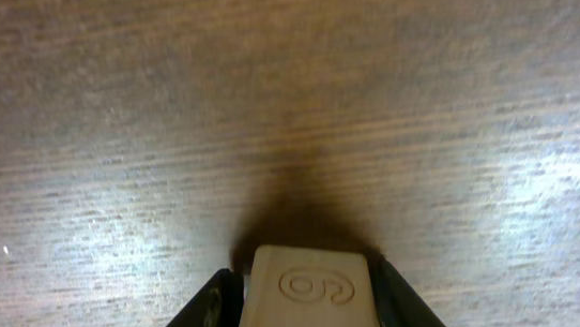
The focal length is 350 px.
Find the real distance, not the image one, between point 180,144 and point 549,305. (Unit: cm) Reply in plain English.
Somewhere around 11.2 cm.
Find the real distance, not the image one, between point 568,85 and point 318,88. (Unit: cm) Reply in plain English.
Somewhere around 5.3 cm.
Find the real distance, not the image one, between point 78,197 and point 337,284. (Unit: cm) Reply in plain English.
Somewhere around 7.1 cm.
Is point 78,197 at less than 20 cm from the camera? True or false?
True.
What's the depth to point 549,305? (Unit: cm) Reply in plain English.
Maybe 9.8 cm.
I'd like the distance from the camera to point 568,85. (Unit: cm) Reply in plain English.
7.2 cm or so.
